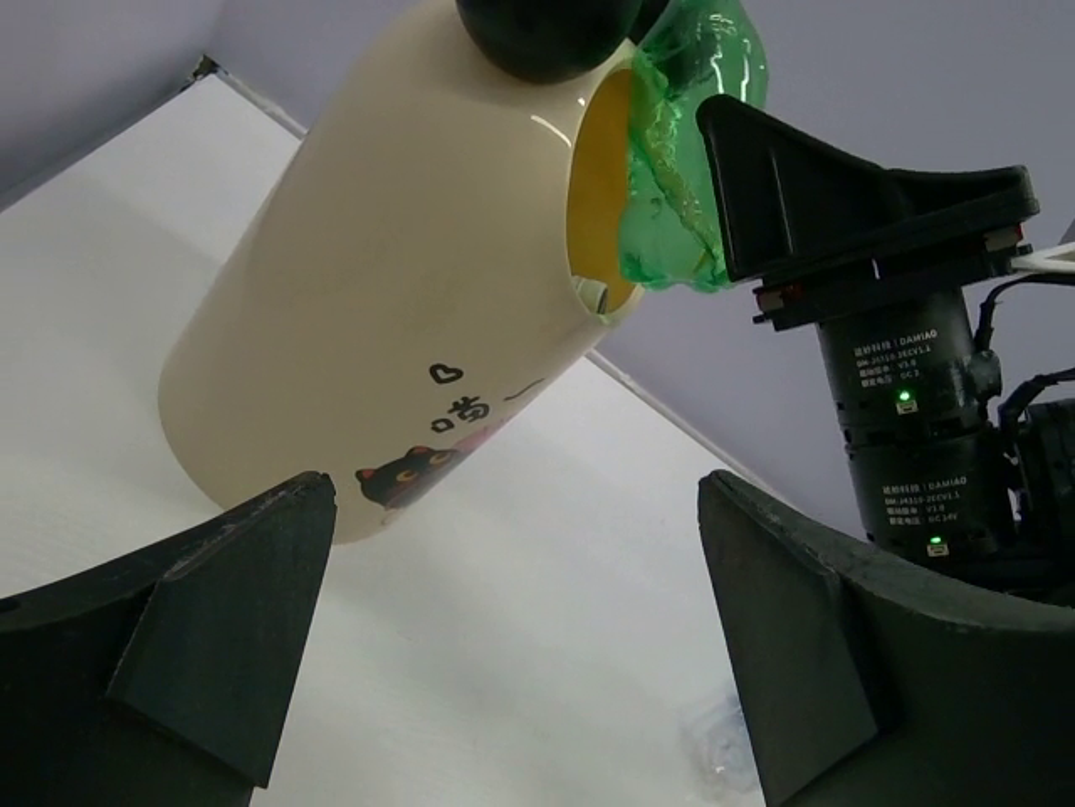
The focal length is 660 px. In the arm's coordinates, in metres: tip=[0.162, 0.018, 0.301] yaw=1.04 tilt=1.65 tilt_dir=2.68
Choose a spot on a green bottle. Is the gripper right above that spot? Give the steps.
Green bottle: at (702, 51)
Where the gripper would land: (129, 786)
Gap right in the picture ≈ 0.043 m
Gap up in the picture ≈ 0.223 m
Picture right, in the arm's axes = (cos(yaw), sin(yaw)) = (cos(1.04), sin(1.04)) = (0.506, 0.862)
Picture up, in the arm's axes = (-sin(yaw), cos(yaw)) = (-0.862, 0.506)
Move = gap right × picture right + gap up × picture up = 0.043 × (0.506, 0.862) + 0.223 × (-0.862, 0.506) = (-0.170, 0.150) m
Target = tip + move = (0.162, 0.018) + (-0.170, 0.150) = (-0.008, 0.168) m
Distance to move = √((-0.170)² + 0.150²) = 0.227 m
Lined up (within 0.02 m)? 0.227 ≥ 0.02, so no
